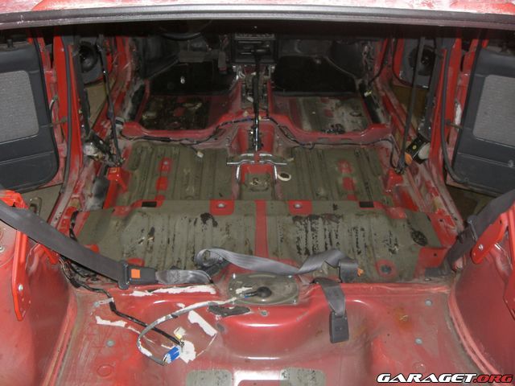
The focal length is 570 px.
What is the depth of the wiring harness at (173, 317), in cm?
138.5
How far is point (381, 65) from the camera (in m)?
2.775
